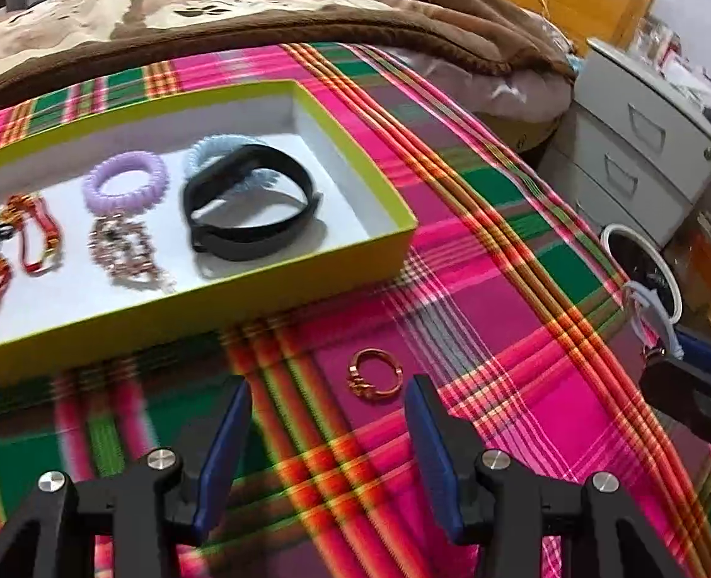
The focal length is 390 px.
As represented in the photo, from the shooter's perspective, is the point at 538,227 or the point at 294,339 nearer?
the point at 294,339

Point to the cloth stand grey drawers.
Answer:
[648,147]

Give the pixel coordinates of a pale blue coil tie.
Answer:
[219,150]

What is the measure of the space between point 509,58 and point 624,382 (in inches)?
27.04

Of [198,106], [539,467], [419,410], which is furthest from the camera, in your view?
[198,106]

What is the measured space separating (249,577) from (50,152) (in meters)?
0.246

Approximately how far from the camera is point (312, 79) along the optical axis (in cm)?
29.5

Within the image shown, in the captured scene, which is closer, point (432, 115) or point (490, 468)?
point (490, 468)

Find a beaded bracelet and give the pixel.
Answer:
(128, 251)

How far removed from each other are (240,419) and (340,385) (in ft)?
0.164

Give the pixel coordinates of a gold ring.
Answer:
(374, 375)

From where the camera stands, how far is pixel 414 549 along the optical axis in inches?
4.29

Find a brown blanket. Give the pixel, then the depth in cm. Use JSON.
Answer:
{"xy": [238, 2], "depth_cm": 72.4}

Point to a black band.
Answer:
(251, 213)

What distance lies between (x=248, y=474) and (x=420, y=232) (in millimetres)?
142

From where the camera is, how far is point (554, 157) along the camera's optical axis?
2.753 ft

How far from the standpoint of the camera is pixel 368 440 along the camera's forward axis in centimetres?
13.1

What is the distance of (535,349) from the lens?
16.8 centimetres

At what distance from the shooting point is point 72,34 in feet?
1.648

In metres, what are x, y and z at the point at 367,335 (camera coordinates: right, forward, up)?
(0.005, 0.158, -0.019)

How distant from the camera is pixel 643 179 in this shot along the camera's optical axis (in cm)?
65.6

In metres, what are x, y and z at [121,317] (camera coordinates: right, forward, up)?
(-0.077, 0.111, -0.010)

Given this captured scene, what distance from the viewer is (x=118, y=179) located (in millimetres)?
186
